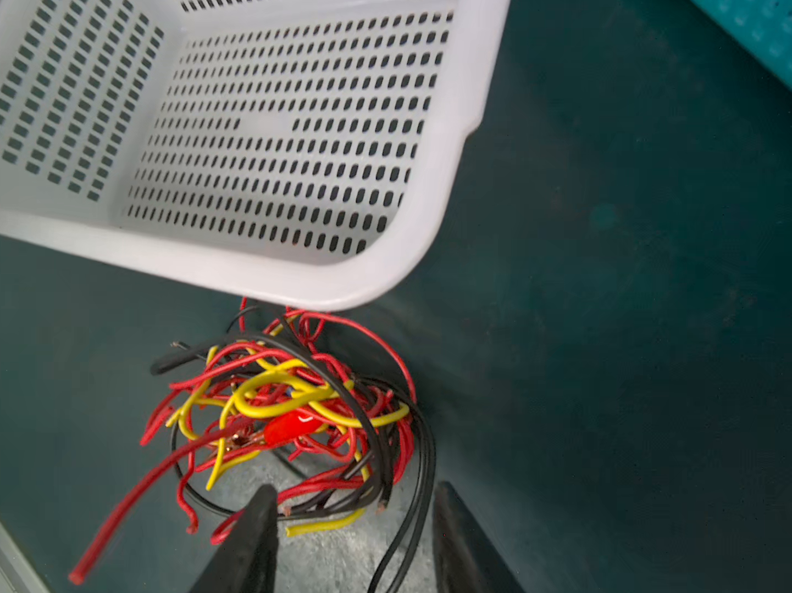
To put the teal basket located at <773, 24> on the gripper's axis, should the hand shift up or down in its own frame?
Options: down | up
up
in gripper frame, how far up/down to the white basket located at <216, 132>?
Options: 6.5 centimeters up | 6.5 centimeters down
6.5 centimeters up
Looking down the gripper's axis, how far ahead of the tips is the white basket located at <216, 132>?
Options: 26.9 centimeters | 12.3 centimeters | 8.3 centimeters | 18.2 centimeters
26.9 centimeters
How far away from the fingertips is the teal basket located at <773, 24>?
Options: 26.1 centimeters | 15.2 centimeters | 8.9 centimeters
26.1 centimeters
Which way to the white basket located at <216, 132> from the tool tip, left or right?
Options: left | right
left
